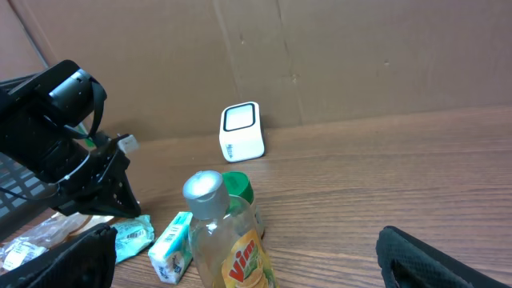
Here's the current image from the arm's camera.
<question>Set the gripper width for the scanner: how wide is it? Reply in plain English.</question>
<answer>I'd put it at 9 centimetres.</answer>
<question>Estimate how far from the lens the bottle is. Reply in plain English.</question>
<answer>The depth is 19 centimetres.</answer>
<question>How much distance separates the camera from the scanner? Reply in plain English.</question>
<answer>That's 53 centimetres.</answer>
